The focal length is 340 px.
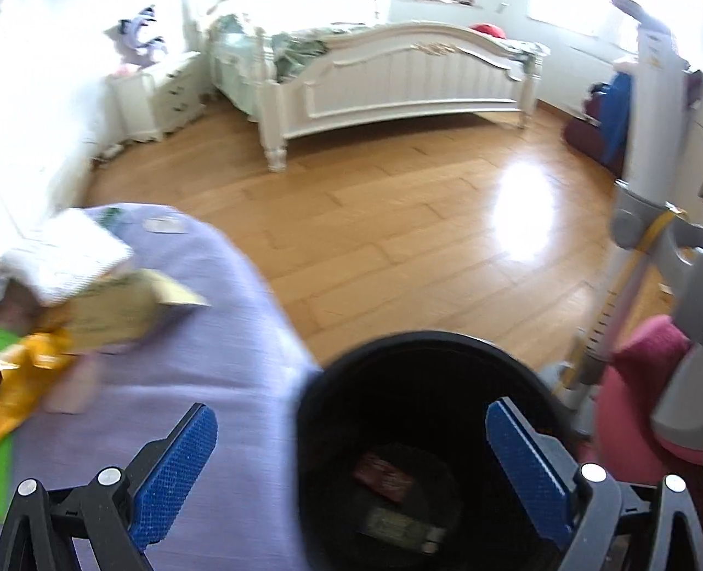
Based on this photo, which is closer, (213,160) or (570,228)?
(570,228)

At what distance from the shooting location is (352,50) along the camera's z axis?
48.93 inches

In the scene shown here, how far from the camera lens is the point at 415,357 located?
0.319m

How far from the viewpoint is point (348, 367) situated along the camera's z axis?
299 millimetres

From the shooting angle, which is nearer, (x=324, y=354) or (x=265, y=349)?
(x=265, y=349)

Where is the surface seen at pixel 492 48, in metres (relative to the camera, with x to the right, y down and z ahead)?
(0.815, -1.413, 1.492)

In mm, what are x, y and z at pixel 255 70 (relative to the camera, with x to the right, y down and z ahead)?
(-380, -872, 1119)

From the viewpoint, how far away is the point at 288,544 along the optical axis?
11.9 centimetres

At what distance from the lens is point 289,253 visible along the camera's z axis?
1.066 metres

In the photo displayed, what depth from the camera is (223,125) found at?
79.87 inches

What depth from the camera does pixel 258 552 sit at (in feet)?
0.364

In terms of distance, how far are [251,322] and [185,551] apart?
138mm

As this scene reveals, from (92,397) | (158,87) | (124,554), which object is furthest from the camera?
(158,87)

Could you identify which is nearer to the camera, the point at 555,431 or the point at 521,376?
the point at 555,431

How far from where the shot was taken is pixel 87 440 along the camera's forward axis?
14.4 cm

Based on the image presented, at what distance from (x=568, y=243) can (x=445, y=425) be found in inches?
43.43

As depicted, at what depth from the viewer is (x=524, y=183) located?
142.6 cm

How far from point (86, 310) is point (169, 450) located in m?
0.188

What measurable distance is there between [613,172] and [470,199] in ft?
4.540

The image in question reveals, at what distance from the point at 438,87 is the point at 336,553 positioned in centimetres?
196.8

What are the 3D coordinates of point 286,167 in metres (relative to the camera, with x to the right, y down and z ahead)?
(-0.300, -0.551, 1.487)

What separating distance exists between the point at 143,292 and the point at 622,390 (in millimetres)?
514

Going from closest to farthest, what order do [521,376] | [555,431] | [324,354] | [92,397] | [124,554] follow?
[124,554], [92,397], [555,431], [521,376], [324,354]
